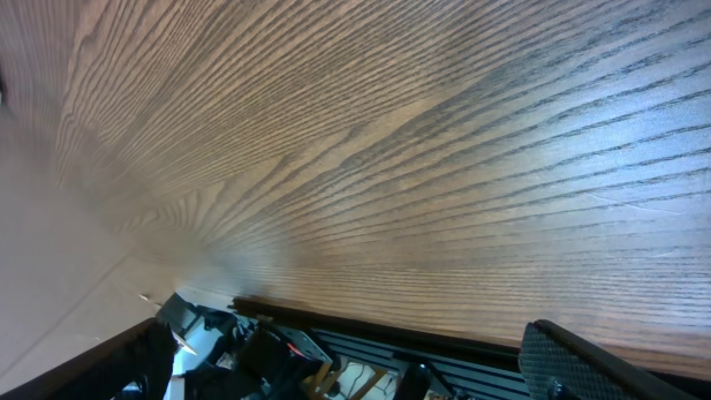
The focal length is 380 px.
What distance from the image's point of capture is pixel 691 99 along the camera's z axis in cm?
12.1

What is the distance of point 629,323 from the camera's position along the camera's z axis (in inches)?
7.94

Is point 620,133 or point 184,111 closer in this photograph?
point 620,133

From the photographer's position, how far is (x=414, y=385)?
0.349m

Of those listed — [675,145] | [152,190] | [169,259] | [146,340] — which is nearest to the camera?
[146,340]

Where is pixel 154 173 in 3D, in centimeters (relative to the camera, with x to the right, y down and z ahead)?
(-23.3, -3.1, 42.7)

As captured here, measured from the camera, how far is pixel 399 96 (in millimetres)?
179

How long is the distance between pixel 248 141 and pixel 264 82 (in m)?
0.065

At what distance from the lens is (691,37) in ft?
0.365

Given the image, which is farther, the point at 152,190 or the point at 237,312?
the point at 237,312

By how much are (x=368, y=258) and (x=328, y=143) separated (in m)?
0.112

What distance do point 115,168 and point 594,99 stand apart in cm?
54.5

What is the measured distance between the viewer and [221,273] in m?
0.573

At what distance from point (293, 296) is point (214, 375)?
13.9 cm

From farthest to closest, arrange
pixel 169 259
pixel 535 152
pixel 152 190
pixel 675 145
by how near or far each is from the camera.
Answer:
pixel 169 259 → pixel 152 190 → pixel 535 152 → pixel 675 145

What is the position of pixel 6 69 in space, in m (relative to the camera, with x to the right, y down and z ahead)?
(-0.434, -0.162, 0.451)

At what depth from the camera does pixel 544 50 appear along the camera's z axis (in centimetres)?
13.3

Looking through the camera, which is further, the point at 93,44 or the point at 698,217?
the point at 93,44

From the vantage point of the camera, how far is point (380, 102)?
0.187 meters

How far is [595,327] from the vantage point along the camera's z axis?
0.218 meters

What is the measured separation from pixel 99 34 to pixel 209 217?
21.1 cm

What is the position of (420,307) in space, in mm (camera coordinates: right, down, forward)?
(54, 89, 313)

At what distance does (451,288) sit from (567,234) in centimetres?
10.4
